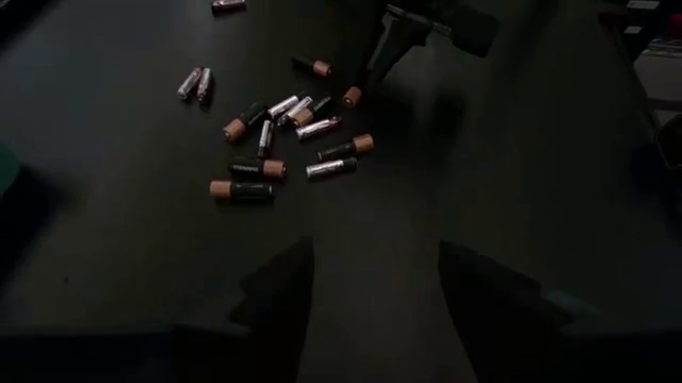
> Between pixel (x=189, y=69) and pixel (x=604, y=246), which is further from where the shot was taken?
I think pixel (x=189, y=69).
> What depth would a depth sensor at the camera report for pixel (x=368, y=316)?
Close to 23.7 cm.
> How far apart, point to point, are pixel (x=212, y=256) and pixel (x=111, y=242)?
Around 8.3 cm, point to point.
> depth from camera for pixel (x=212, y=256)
Pixel (x=212, y=256) sits about 26.0 cm away.
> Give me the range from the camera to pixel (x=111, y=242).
26.6 cm or so.
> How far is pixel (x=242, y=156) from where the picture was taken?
31.1 cm from the camera.
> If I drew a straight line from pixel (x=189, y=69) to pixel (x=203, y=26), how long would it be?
Looks like 8.3 cm.
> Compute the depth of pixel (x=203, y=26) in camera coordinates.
About 41.9 cm.
